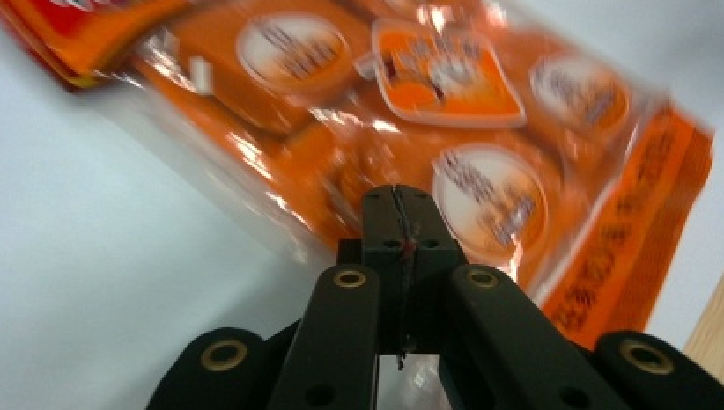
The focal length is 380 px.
Query: From where this photo was taken, how far away is the surface at 325,120 (metres)? A rough figure will do.
Result: 0.11 meters or so.
Query: Find a packet and give the pixel.
Result: 275,213
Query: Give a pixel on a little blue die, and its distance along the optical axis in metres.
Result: I don't see a little blue die.
